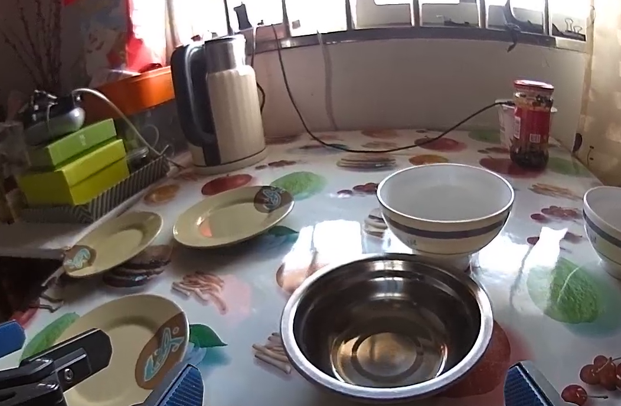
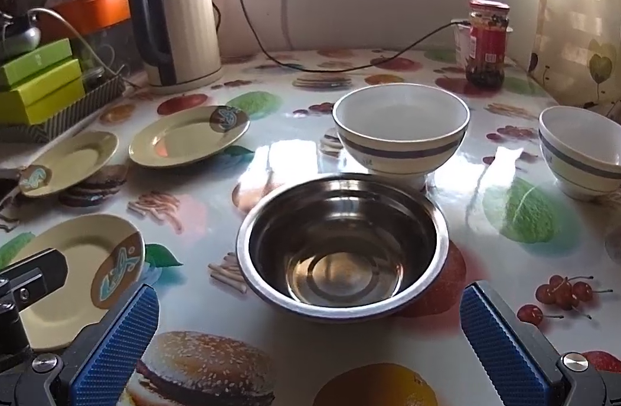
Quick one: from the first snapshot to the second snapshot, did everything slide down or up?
up
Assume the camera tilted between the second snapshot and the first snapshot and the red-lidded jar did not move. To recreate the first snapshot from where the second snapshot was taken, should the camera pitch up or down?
up
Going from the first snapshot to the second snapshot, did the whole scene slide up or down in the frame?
up
